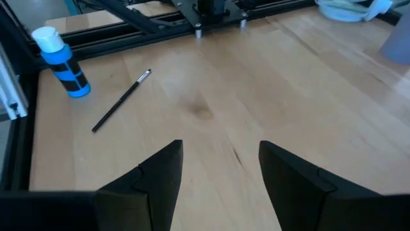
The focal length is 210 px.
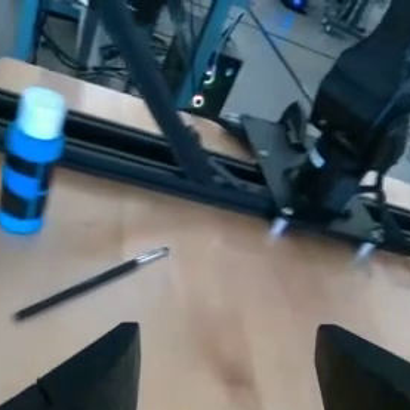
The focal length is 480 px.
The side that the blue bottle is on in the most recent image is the left.
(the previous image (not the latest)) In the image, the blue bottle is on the left.
